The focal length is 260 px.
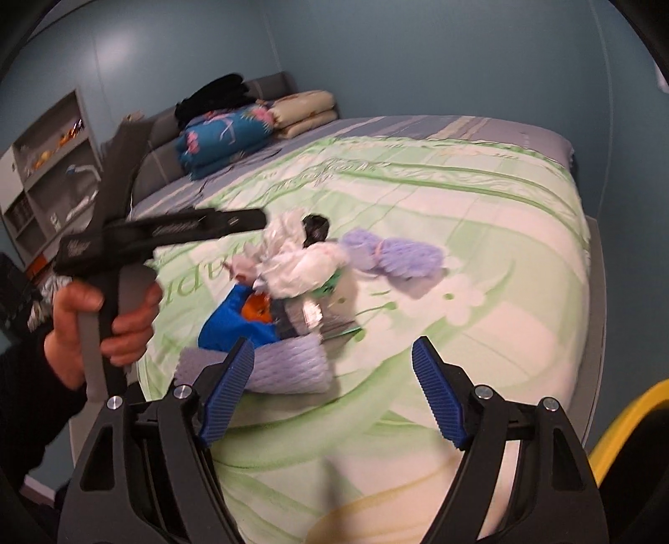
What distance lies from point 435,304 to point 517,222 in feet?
0.616

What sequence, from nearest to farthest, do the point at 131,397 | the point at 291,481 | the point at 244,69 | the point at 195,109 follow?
the point at 291,481, the point at 131,397, the point at 195,109, the point at 244,69

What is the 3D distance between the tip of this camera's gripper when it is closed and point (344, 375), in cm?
8.9

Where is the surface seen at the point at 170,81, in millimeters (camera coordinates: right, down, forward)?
(-1336, -1555, 1335)

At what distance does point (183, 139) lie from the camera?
1.285 meters

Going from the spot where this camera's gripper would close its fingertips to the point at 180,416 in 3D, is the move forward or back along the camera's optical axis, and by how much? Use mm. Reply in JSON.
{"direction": "back", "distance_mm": 69}

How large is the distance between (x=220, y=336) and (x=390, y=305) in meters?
0.176

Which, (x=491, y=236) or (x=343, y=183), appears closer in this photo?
(x=491, y=236)

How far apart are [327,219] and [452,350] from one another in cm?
25.2

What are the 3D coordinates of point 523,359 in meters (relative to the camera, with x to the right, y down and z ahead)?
(0.156, 0.072, 0.160)

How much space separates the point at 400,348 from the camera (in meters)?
0.205

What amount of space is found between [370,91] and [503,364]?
2033 mm

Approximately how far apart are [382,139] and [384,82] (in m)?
1.125

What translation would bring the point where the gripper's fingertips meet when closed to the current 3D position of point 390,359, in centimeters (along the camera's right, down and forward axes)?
(4.5, 3.6, 7.2)

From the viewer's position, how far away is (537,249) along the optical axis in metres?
0.237

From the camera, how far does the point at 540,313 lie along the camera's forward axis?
18.3 cm

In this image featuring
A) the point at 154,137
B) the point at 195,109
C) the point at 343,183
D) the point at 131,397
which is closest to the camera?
the point at 131,397

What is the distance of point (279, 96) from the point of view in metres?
1.997

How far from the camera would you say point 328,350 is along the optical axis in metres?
0.228

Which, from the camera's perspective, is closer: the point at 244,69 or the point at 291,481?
the point at 291,481

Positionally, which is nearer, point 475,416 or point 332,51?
point 475,416

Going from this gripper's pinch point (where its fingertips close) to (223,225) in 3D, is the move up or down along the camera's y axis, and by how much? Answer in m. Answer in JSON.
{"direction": "up", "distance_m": 0.067}

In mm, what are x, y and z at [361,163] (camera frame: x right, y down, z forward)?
(73, -291, 648)

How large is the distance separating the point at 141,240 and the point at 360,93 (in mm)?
2085

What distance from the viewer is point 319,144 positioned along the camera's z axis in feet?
3.131

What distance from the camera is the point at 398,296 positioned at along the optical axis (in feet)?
0.844

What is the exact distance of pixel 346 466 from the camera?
143 mm
